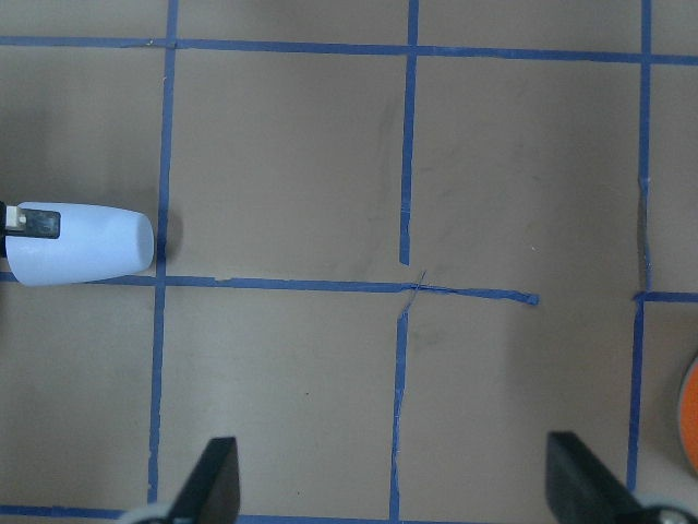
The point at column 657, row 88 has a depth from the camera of 50.6 centimetres.
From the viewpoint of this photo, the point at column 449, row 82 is 50.6 centimetres away.
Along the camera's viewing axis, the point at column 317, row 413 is 50.9 centimetres out.
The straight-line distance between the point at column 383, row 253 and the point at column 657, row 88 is 32.1 centimetres.
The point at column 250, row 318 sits 50.8 centimetres from the camera.
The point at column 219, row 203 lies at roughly 50.7 centimetres from the camera.
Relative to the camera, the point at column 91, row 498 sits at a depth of 50.9 centimetres.
